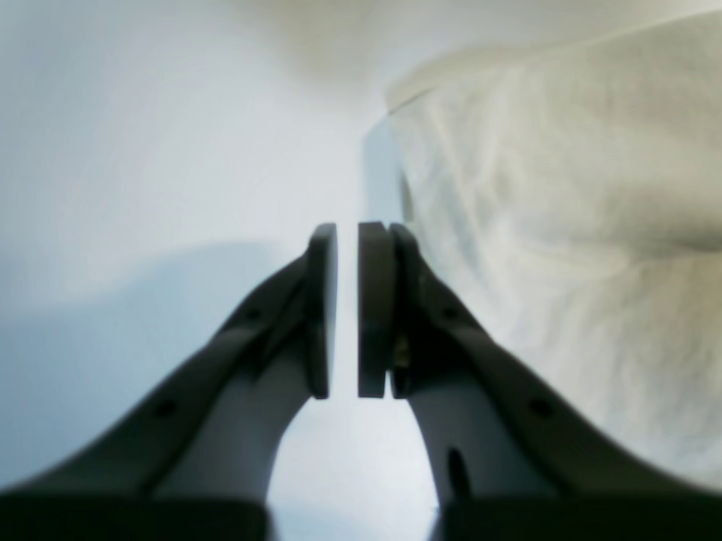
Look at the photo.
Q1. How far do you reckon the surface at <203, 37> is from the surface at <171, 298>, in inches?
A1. 4.1 in

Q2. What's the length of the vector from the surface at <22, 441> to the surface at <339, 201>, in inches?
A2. 8.3 in

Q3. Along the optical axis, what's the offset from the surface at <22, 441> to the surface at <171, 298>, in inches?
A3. -1.3 in

